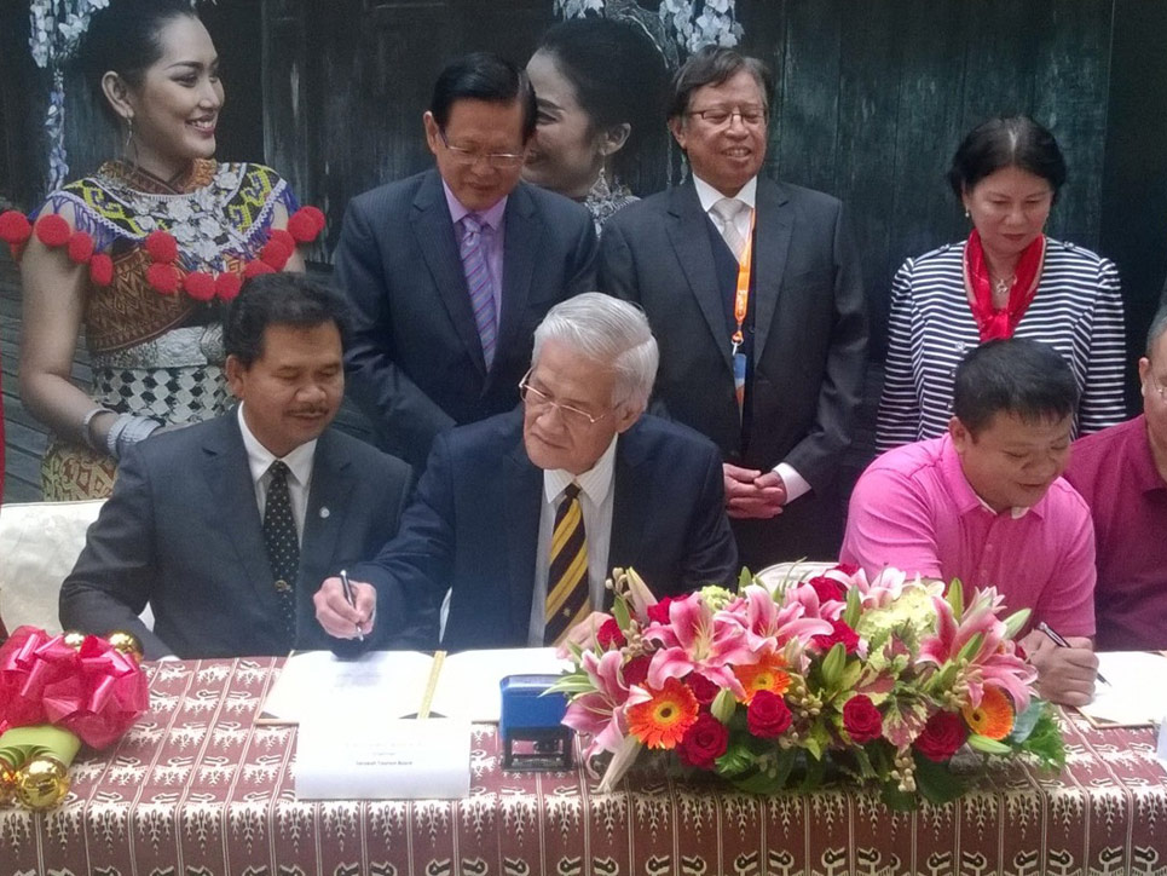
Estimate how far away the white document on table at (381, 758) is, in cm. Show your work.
Endpoints: (294, 758), (470, 758)
True size: about 20.7 cm
Size in the image = 470 - 294 = 176 px
Focal length: about 1350 px
Depth = focal length * true size / size in the image = 1350 * 20.7 / 176 = 158.8 cm
